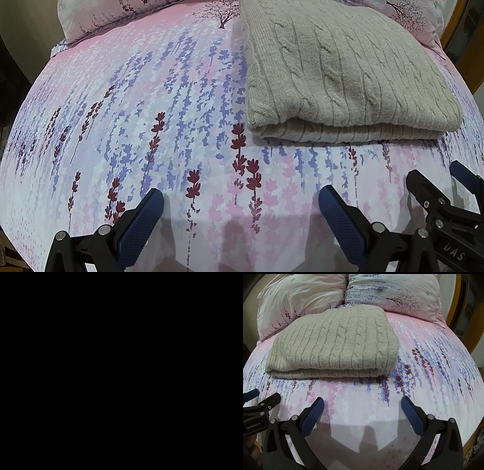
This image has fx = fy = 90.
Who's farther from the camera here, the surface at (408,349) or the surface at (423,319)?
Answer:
The surface at (423,319).
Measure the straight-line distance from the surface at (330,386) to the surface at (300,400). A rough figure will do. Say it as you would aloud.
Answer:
Fifty millimetres.
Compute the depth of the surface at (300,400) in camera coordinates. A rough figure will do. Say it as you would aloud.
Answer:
One hundred three millimetres.
